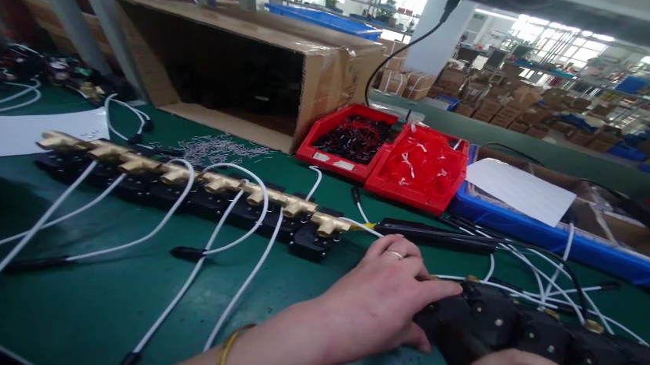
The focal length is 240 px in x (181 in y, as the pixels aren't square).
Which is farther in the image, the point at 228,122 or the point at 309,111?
the point at 228,122

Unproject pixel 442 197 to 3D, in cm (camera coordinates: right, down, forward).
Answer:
(20.7, 3.6, 40.3)

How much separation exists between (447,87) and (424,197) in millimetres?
3750

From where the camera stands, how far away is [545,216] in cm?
36.1

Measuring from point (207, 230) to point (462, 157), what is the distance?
18.00 inches

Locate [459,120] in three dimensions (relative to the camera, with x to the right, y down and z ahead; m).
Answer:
(0.576, -0.353, 0.935)

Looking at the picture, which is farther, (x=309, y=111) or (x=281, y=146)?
(x=281, y=146)

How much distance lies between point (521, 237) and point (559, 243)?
0.187ft

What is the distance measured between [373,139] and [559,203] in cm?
40.3

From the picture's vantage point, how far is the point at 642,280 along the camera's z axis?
0.349 metres

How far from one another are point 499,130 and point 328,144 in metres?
0.931

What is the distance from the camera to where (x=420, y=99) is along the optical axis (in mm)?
2383

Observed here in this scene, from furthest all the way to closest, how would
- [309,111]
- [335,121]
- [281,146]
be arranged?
[281,146], [335,121], [309,111]

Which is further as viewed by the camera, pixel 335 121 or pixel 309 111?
pixel 335 121

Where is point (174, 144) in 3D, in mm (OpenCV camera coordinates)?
(-283, -102, 534)

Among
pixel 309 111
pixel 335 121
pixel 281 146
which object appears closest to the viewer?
pixel 309 111

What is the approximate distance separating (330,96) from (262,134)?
201mm

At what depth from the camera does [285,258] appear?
357 mm

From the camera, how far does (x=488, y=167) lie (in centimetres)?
48.4

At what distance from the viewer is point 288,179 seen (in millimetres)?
447

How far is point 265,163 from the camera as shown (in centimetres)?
51.4

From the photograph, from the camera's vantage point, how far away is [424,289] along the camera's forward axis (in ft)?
0.714

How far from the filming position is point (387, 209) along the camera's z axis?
447mm
